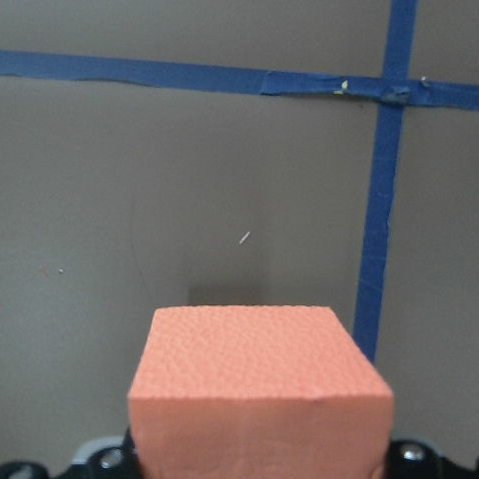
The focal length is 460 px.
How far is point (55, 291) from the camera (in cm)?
18.4
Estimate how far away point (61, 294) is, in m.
0.184
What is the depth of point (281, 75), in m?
0.178
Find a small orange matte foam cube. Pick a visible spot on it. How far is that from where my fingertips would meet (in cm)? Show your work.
Where the fingertips would meet: pixel (246, 408), depth ≈ 16.0 cm
Small orange matte foam cube: pixel (245, 391), depth ≈ 11.0 cm
Ahead = object depth - fingertip depth = 11.0 - 16.0 = -5.0 cm
Right of the fingertips ≈ -0.4 cm
Down from the fingertips ≈ -2.2 cm
Straight-line distance = sqrt(ahead^2 + right^2 + down^2) = sqrt((-5.0)^2 + (-0.4)^2 + (-2.2)^2) = 5.5 cm
